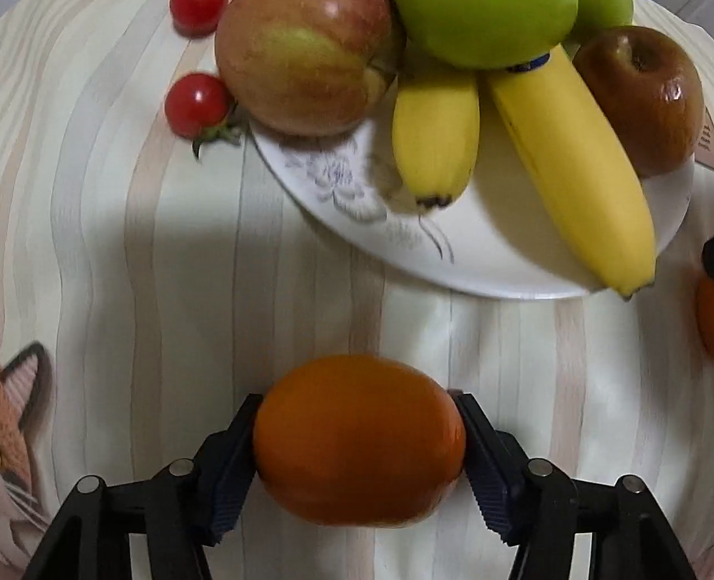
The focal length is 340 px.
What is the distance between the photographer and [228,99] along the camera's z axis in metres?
0.103

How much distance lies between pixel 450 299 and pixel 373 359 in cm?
3.6

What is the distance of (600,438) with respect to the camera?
96 mm

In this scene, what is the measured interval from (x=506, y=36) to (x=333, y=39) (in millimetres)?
47

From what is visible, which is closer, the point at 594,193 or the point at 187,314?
the point at 594,193

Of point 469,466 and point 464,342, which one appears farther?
point 464,342

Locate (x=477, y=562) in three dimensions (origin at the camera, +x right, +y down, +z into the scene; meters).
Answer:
(0.046, 0.103, 0.095)

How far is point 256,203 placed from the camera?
11.3 centimetres

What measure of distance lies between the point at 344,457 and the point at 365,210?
79 millimetres

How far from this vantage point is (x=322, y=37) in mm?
74

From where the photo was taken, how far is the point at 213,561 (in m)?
0.090

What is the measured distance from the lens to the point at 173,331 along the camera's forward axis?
10.2 cm

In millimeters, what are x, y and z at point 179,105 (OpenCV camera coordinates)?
(-64, -67, 99)

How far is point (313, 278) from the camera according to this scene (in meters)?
0.114

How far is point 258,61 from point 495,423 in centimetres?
13.6

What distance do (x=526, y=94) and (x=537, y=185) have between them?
0.106 ft

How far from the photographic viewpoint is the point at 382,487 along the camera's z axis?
7.3 centimetres

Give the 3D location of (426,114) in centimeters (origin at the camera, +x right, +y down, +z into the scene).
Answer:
(2.3, -5.7, 10.0)

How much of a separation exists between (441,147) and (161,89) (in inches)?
4.48

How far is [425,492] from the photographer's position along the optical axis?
0.248ft
